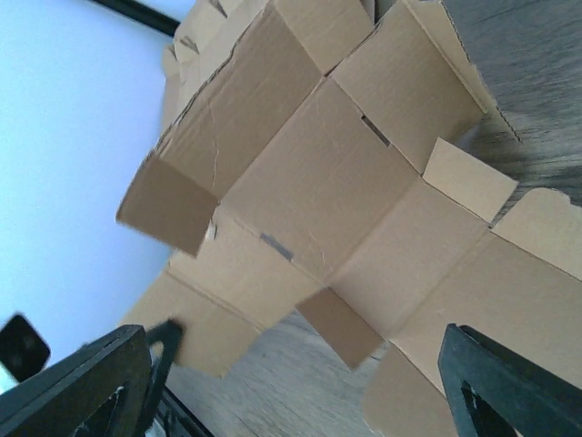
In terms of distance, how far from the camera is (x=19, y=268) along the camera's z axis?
1.989 feet

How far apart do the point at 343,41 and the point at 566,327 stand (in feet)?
0.68

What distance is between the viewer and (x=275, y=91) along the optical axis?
0.692ft

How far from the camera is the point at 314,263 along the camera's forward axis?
271 millimetres

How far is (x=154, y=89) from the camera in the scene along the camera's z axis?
0.76 m

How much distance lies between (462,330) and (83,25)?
2.740ft

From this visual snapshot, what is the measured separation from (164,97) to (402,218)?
0.67m

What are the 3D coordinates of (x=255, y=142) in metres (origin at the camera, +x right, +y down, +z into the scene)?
(-0.021, -0.047, 0.222)

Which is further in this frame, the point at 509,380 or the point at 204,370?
the point at 204,370

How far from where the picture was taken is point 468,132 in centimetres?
25.7

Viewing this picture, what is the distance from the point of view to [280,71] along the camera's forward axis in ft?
0.68

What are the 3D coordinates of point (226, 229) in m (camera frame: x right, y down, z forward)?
(-0.043, 0.008, 0.243)

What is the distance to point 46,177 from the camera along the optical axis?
0.64 m

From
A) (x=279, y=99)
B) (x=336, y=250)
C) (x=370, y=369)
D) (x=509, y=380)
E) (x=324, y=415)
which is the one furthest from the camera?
(x=324, y=415)

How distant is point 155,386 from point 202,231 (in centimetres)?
12.5

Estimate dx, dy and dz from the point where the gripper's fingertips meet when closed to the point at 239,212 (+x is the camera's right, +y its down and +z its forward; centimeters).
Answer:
(-3.5, -3.8, 14.5)

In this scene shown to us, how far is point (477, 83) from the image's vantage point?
226 mm

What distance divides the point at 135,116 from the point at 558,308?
76.1 cm

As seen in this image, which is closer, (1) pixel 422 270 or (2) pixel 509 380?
(2) pixel 509 380

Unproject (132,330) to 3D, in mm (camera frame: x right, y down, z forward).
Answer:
(-39, 28, 88)

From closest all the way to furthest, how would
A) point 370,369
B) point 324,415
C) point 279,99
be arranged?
point 279,99, point 370,369, point 324,415

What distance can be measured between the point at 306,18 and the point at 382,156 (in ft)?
0.33

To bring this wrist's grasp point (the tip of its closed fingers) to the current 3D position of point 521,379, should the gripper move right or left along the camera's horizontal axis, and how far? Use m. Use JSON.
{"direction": "right", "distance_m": 0.040}

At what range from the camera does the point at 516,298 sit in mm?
212

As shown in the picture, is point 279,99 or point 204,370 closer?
point 279,99

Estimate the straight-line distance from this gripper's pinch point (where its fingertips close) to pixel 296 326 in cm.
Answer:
29.3

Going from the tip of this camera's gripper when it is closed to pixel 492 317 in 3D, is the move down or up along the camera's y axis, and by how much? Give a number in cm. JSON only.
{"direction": "down", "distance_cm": 2.6}
